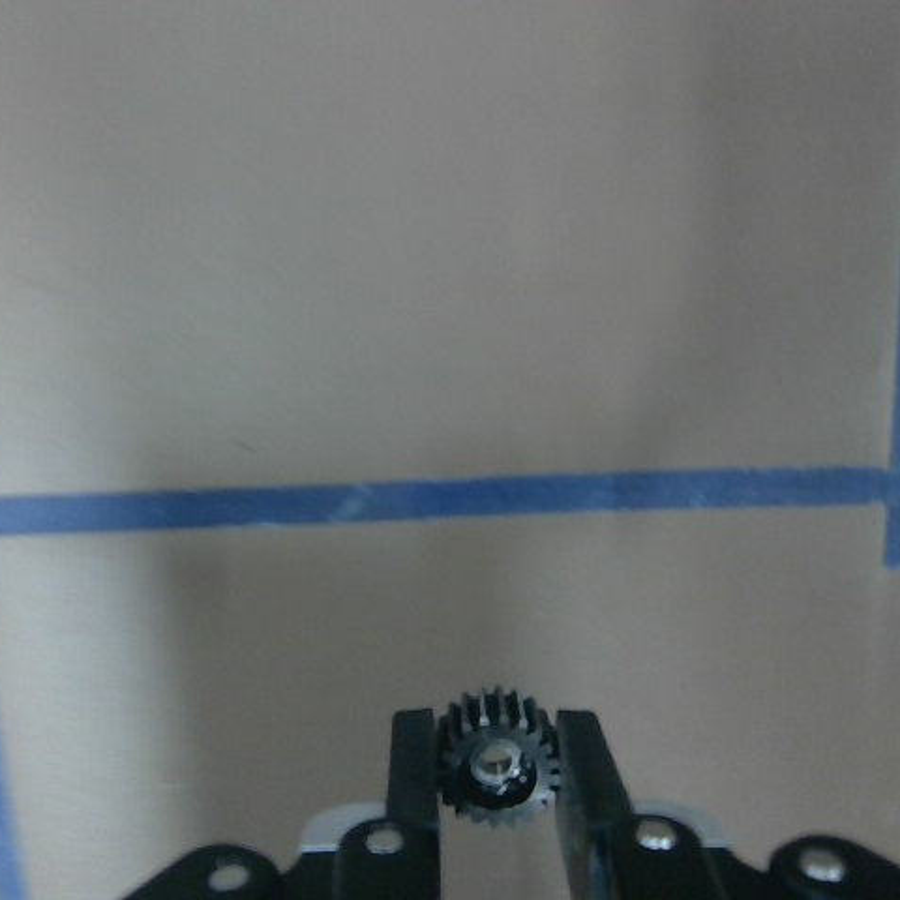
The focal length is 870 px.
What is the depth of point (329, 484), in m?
0.24
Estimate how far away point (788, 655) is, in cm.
24.9
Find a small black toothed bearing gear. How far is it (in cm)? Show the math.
Pixel: (499, 754)
Endpoints: (498, 689), (498, 824)
Size in the image = 824 - 689 = 135 px
Real size ≈ 2.3 cm
Depth = focal length × real size / size in the image = 870 × 2.3 / 135 = 14.8 cm
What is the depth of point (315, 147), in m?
0.22
